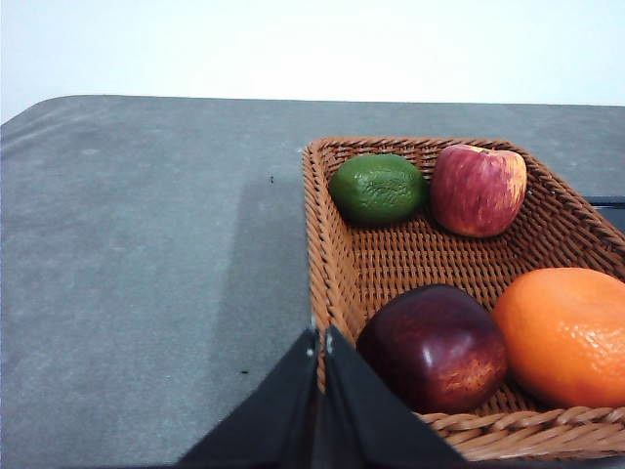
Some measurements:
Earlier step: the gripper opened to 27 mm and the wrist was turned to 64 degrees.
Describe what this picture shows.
A brown woven basket holding green, red, dark purple-red and orange produce sits on a grey surface, with dark gripper fingers at the bottom edge of the view.
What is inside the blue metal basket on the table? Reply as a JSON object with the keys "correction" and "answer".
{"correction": "The basket is brown and woven, not blue metal.", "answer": "It holds a green item, a red apple, a dark purple-red fruit and an orange fruit."}
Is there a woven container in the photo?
Yes, there is a woven container in the photo.
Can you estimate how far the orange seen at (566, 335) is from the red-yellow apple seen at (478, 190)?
147 mm
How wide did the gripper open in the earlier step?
The gripper opened to 27 mm.
